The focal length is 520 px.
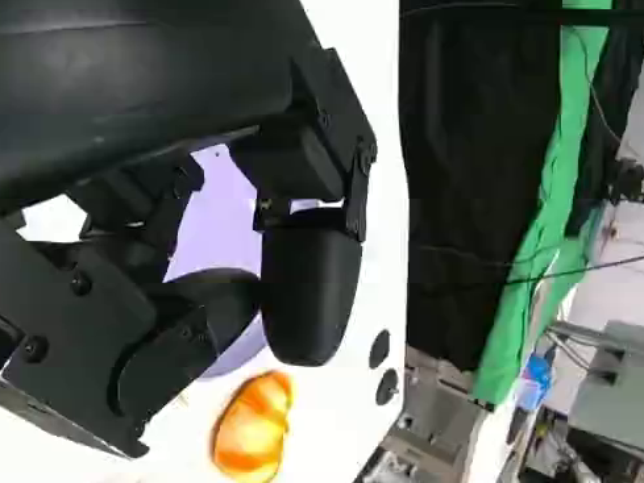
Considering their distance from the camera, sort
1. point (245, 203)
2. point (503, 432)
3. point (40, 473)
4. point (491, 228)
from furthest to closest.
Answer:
point (503, 432)
point (491, 228)
point (245, 203)
point (40, 473)

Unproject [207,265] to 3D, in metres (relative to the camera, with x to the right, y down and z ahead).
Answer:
(-0.085, 0.018, 0.384)

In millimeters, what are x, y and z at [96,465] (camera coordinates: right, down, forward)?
(-150, 150, 337)

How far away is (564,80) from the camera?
2.765 ft

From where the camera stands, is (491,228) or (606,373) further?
(606,373)

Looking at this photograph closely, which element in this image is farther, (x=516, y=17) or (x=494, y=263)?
(x=494, y=263)

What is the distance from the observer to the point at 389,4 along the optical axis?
0.528 meters

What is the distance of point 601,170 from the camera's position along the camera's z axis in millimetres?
1163

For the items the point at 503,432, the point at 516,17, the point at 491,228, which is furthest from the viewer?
the point at 503,432

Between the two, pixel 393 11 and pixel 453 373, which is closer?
pixel 393 11

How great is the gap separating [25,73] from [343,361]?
0.586m

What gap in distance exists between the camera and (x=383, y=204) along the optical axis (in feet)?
2.018

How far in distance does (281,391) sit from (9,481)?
0.236m

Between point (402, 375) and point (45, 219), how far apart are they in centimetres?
63.0

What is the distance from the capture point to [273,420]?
0.450 metres

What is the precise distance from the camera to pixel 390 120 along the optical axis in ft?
1.926

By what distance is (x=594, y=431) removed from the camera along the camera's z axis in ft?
3.775

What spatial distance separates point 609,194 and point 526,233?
1.666 feet

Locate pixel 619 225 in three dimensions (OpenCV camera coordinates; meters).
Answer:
(0.992, -0.053, 1.761)

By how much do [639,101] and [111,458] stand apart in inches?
75.29

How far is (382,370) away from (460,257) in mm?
354

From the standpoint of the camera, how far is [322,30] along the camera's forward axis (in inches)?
17.40

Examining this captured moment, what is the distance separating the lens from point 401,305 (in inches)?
28.65
